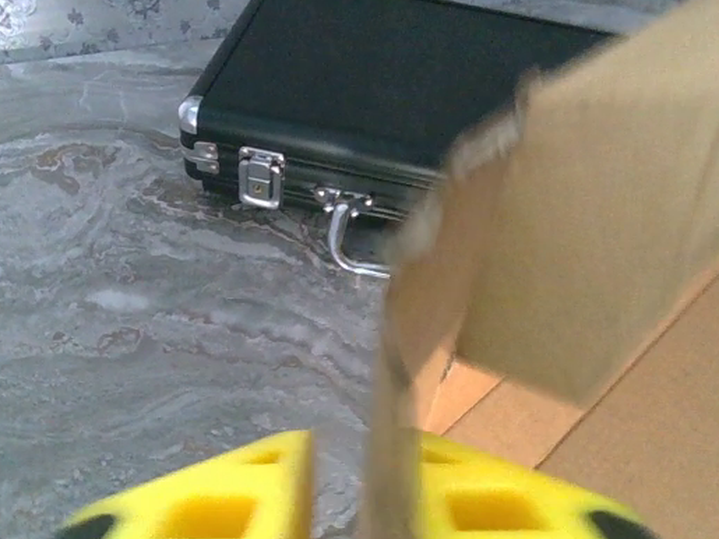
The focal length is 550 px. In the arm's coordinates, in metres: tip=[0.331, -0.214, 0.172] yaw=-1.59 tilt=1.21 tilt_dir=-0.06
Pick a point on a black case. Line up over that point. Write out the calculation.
Black case: pixel (335, 98)
Going straight down, the gripper lands: below the image
Gap right in the image ≈ 0.002 m
Gap up in the image ≈ 0.248 m
Image right, in the arm's axes = (cos(yaw), sin(yaw)) = (cos(-1.59), sin(-1.59)) = (-0.019, -1.000)
Image up, in the arm's axes = (-sin(yaw), cos(yaw)) = (1.000, -0.019)
Move = gap right × image right + gap up × image up = 0.002 × (-0.019, -1.000) + 0.248 × (1.000, -0.019) = (0.248, -0.007) m
New position = tip + move = (0.331, -0.214) + (0.248, -0.007) = (0.579, -0.221) m
Length of the move = √(0.248² + (-0.007)²) = 0.248 m
Lined up already (within 0.02 m)? 0.248 ≥ 0.02, so no
